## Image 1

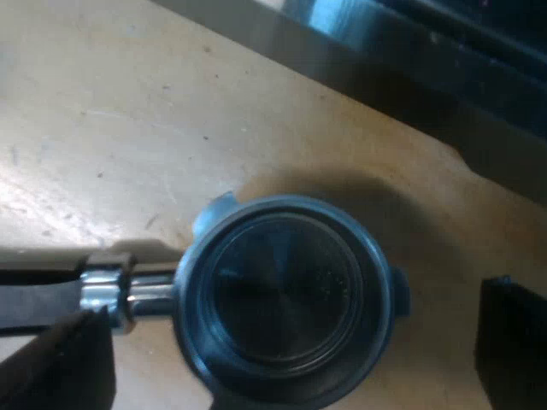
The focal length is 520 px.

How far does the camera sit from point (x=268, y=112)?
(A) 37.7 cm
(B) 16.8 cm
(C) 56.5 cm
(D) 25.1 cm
(B) 16.8 cm
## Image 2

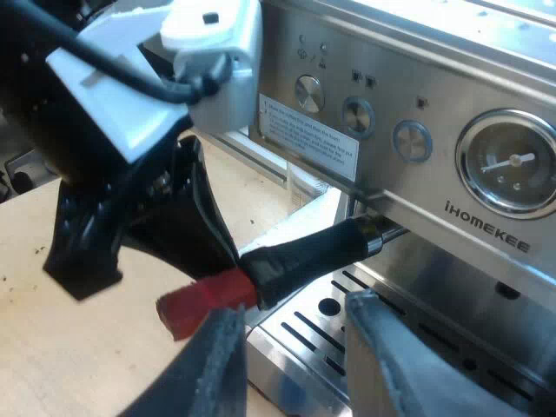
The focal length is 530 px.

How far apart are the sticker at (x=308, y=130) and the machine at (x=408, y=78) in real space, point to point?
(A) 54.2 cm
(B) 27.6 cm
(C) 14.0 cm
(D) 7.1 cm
(D) 7.1 cm
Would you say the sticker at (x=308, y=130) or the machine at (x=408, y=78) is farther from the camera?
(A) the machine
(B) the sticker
(B) the sticker
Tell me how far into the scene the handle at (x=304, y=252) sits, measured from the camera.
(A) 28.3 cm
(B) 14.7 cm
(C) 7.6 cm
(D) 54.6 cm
(A) 28.3 cm
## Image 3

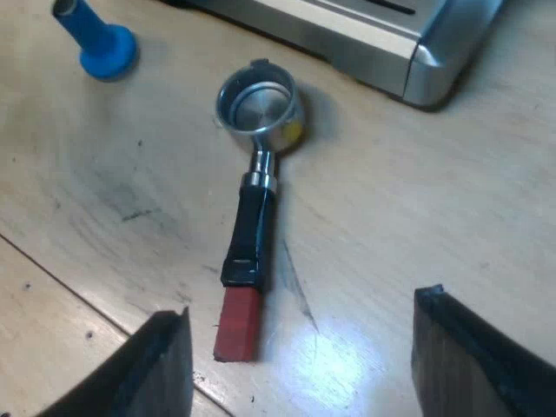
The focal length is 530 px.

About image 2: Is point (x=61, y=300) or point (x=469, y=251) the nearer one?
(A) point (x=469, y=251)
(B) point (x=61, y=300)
(A) point (x=469, y=251)
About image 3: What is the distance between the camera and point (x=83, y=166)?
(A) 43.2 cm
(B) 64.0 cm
(A) 43.2 cm
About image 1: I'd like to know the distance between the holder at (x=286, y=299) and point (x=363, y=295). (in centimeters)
2.3 cm.
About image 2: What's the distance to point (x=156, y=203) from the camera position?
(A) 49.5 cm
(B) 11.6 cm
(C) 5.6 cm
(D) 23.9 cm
(D) 23.9 cm
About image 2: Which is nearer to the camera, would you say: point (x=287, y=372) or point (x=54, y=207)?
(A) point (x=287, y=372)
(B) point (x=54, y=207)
(A) point (x=287, y=372)
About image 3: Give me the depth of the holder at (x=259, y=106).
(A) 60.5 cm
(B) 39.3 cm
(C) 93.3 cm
(B) 39.3 cm
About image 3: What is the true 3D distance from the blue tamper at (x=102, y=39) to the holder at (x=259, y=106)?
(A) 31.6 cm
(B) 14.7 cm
(B) 14.7 cm
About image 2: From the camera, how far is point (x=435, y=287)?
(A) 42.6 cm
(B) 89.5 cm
(A) 42.6 cm
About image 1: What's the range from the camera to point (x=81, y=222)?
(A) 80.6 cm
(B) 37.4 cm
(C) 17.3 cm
(C) 17.3 cm
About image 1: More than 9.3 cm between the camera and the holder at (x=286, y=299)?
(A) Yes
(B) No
(A) Yes
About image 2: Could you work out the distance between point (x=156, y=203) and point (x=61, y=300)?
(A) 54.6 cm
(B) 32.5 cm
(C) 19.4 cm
(B) 32.5 cm
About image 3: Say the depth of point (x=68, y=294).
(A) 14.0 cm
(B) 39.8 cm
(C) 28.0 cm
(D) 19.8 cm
(B) 39.8 cm
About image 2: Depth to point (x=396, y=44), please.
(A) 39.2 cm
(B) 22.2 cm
(B) 22.2 cm
